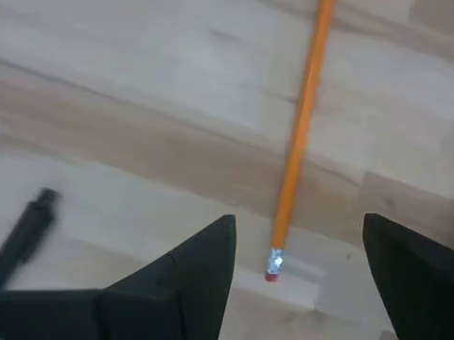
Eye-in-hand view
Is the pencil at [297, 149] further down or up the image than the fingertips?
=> In the image, the pencil at [297, 149] appears further up.
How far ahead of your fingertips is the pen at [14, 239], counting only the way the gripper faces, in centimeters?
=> For the fingertips to be even with the pen at [14, 239], the arm must advance 3.9 cm.
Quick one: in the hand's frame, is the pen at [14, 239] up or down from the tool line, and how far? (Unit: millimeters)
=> In the gripper's own frame, the vertical correction needed to align with the pen at [14, 239] is 32 mm down.
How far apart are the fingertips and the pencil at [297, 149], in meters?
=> Measured from the fingertips, the pencil at [297, 149] is 0.068 m away.
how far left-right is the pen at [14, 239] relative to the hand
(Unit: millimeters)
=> Centering the tool tip on the pen at [14, 239] calls for a sideways translation of 143 mm to the left.
